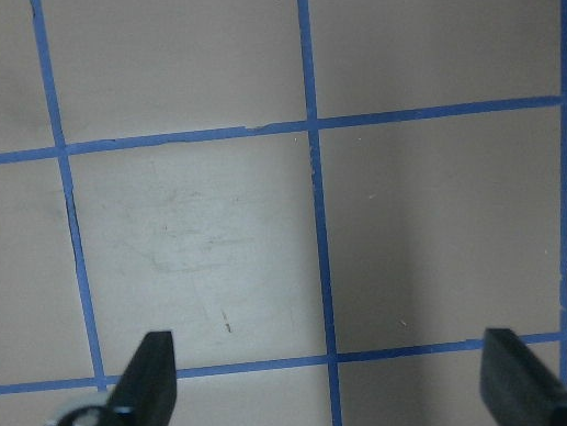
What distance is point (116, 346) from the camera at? 20.8 inches
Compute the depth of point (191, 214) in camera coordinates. 19.9 inches
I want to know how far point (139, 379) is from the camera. 4.6 inches
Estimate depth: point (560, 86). 19.0 inches
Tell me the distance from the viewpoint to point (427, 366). 20.9 inches
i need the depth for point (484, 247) 20.0 inches
